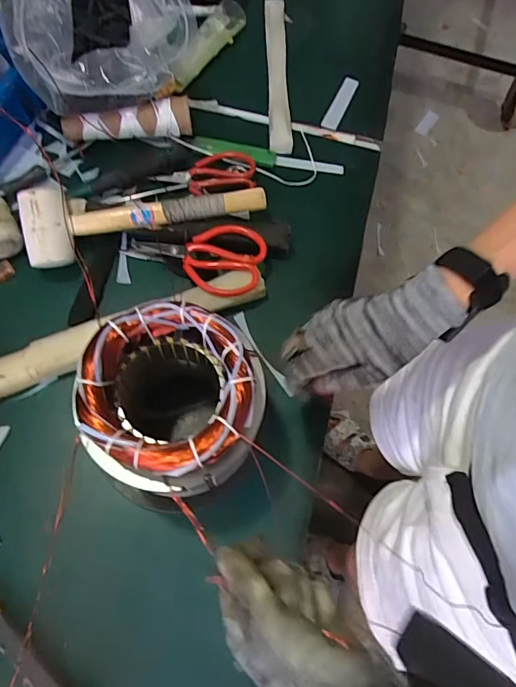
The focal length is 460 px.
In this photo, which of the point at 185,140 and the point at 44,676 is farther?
the point at 185,140

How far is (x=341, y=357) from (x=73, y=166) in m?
0.467

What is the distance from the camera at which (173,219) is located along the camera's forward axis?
0.563 metres

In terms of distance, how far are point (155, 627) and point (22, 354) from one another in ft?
1.026

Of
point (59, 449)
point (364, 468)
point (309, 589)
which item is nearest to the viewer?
point (309, 589)

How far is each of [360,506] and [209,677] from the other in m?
0.800

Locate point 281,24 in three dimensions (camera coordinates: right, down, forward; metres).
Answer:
(0.037, -0.506, 0.715)

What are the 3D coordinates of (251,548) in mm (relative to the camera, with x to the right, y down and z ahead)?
(-5, 138, 316)

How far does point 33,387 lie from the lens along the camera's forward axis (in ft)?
1.730

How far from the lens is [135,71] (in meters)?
0.492

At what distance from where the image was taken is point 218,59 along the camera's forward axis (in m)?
0.692

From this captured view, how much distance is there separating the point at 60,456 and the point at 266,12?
71.1cm

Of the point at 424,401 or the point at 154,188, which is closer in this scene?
the point at 424,401

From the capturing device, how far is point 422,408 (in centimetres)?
52.8

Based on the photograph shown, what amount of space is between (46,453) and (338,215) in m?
0.462

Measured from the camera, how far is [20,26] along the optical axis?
0.466m

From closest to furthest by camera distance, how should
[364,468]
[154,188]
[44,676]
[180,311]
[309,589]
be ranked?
[309,589] < [180,311] < [44,676] < [154,188] < [364,468]

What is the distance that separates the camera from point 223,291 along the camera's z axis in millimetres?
539

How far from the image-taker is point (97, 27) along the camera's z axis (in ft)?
1.808

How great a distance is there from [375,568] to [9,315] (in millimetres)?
522

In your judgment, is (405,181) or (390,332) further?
(405,181)

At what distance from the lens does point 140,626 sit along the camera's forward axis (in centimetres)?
45.3

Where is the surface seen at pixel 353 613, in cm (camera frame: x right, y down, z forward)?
(20.9, 59.3, 103.5)
